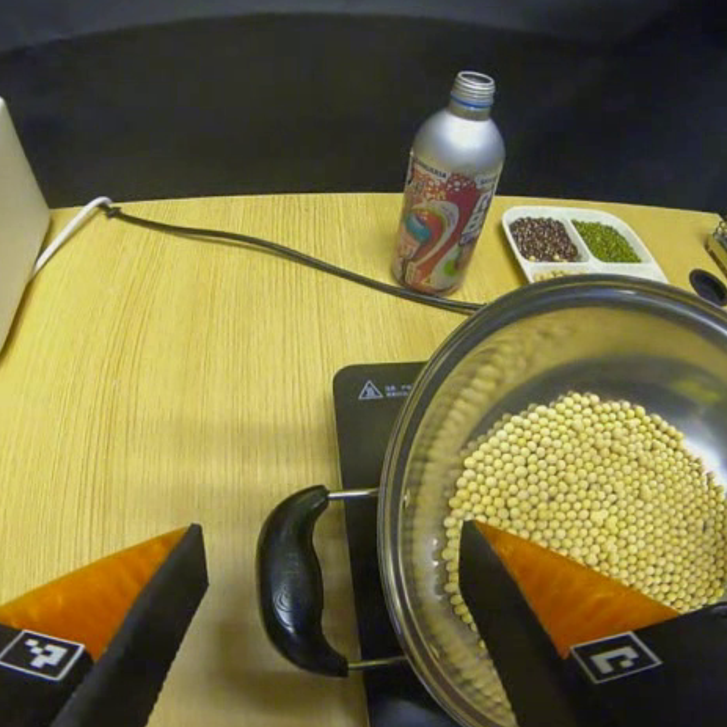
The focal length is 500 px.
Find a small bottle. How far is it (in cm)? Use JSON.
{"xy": [457, 145], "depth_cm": 29.1}
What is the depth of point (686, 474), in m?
0.224
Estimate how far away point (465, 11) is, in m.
0.406
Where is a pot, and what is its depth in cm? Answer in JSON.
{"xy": [619, 338], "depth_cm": 24.5}
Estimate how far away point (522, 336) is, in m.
0.230
